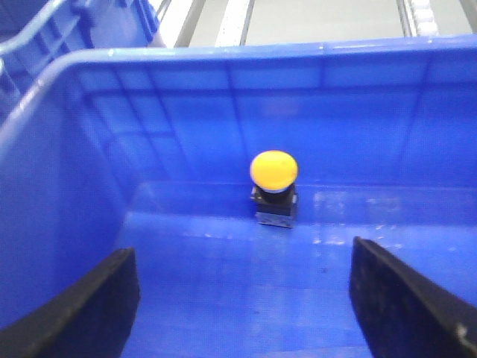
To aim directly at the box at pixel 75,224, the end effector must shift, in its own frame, down.
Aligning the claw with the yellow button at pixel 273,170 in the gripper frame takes 26 millimetres to the right and 35 millimetres down.
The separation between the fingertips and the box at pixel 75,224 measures 239 millimetres.
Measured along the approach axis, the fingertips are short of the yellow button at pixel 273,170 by 184 millimetres.
